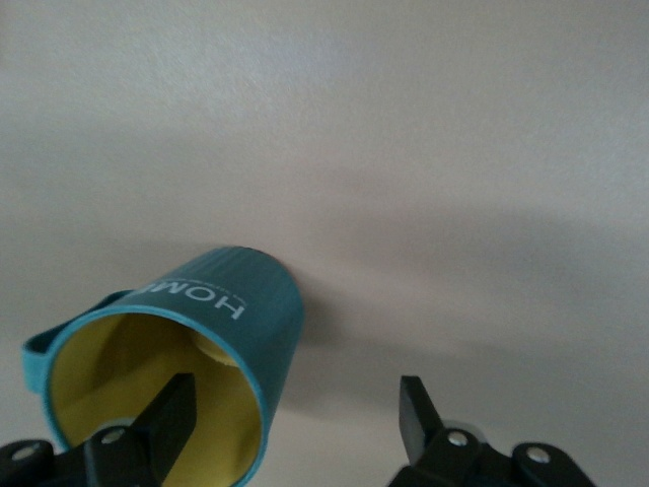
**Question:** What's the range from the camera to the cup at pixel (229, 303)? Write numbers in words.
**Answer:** Six inches

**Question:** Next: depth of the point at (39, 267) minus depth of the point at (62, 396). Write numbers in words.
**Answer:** Four inches

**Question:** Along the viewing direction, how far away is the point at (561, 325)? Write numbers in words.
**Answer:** Eight inches

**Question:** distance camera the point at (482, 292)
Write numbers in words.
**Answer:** Eight inches

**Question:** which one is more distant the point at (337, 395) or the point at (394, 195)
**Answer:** The point at (337, 395)

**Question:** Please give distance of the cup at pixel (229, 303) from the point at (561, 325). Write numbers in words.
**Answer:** Seven inches

